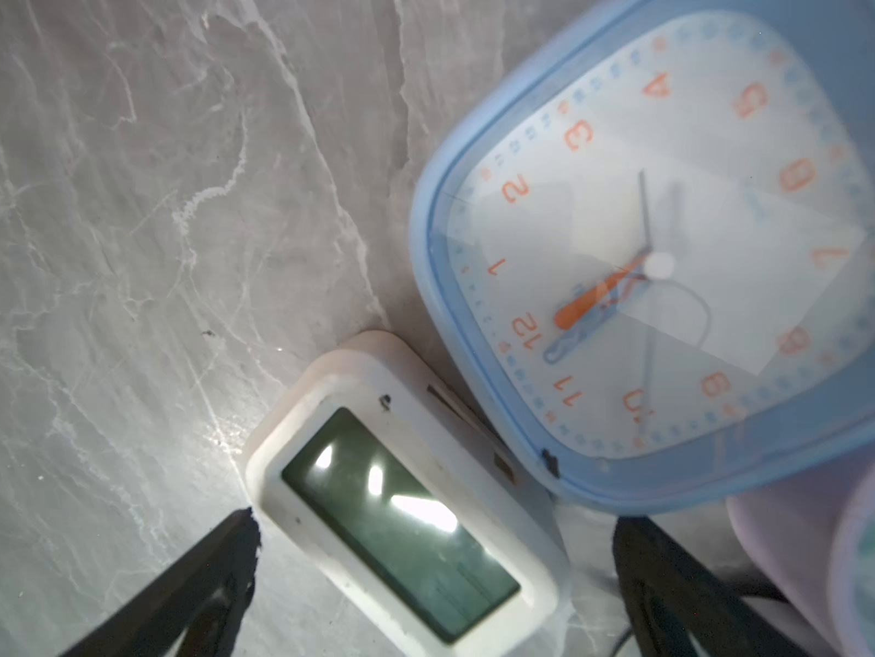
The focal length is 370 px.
If the image is split into two equal columns numbered 0 and 1 from the right, which holds the blue square clock near column 688, row 255, column 1 or column 0?
Column 0.

Which direction, right or left, should a viewer glance to move from the white digital alarm clock near column 404, row 507 over to the blue square clock near column 688, row 255 in this picture?
Right.

